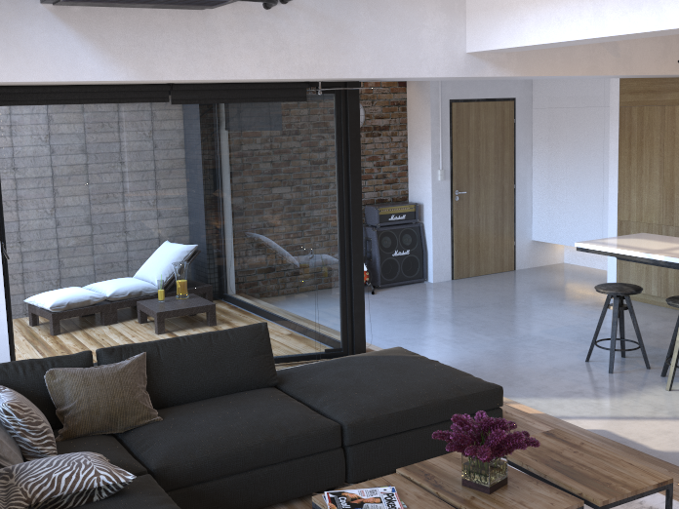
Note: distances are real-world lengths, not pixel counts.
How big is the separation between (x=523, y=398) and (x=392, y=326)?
7.46 ft

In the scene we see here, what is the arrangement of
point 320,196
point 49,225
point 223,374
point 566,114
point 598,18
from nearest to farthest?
1. point 223,374
2. point 598,18
3. point 49,225
4. point 320,196
5. point 566,114

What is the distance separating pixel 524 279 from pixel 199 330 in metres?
5.09

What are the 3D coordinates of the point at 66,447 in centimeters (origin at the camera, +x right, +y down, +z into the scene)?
(-123, 87, 390)

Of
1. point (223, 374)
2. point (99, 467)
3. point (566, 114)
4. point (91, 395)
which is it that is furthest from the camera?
point (566, 114)

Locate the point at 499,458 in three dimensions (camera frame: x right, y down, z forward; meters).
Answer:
(0.62, 0.80, 3.40)

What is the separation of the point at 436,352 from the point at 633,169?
10.1 feet

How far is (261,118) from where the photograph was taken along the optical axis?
6179 mm

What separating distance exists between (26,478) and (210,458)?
85 centimetres

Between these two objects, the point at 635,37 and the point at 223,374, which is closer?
the point at 223,374

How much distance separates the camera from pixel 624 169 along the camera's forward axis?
348 inches

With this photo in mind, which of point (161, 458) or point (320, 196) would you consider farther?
point (320, 196)

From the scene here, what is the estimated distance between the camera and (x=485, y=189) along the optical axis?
410 inches

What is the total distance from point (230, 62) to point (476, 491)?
302 centimetres

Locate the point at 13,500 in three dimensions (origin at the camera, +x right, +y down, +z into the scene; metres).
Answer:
(-1.20, 0.91, 3.18)

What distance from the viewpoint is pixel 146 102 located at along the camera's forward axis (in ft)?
19.6

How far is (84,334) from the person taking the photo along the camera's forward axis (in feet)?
20.1

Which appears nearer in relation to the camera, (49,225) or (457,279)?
(49,225)

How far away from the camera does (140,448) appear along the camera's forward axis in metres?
3.95

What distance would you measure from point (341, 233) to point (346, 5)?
1694 millimetres

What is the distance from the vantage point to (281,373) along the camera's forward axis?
497 centimetres

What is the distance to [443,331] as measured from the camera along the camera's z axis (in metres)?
8.01

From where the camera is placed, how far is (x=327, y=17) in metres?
5.52
